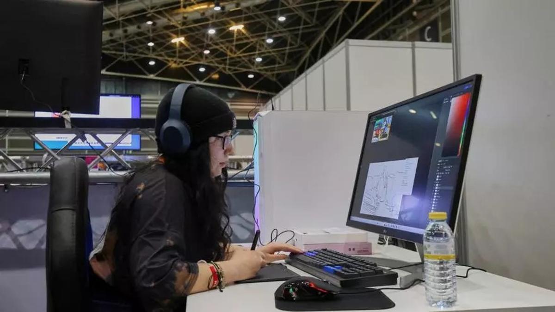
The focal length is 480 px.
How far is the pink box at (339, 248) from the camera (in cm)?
156.7
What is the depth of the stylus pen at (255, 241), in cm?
149.2
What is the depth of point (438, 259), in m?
0.913
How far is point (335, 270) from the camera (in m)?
1.116
